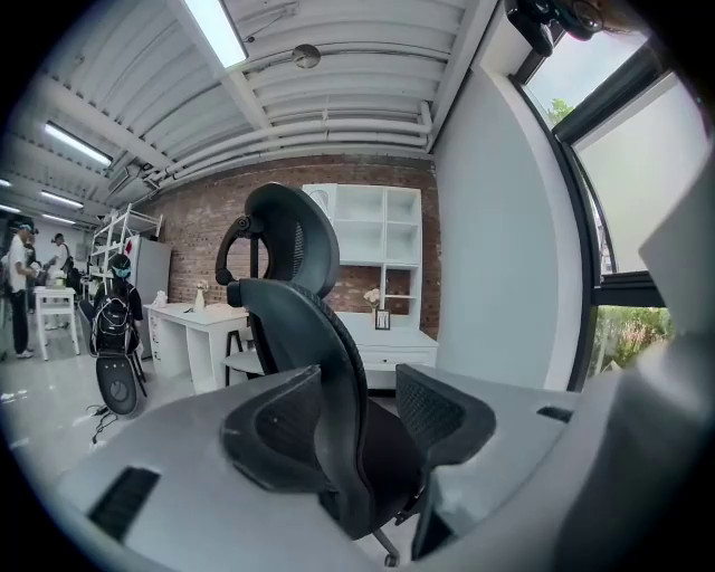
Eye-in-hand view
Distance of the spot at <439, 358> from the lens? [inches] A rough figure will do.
57 in

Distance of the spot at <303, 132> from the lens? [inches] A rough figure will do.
53 in

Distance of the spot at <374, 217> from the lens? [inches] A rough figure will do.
59 in

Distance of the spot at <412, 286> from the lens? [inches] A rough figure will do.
56 in

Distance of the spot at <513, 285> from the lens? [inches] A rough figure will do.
27 in

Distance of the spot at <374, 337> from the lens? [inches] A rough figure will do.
40 in

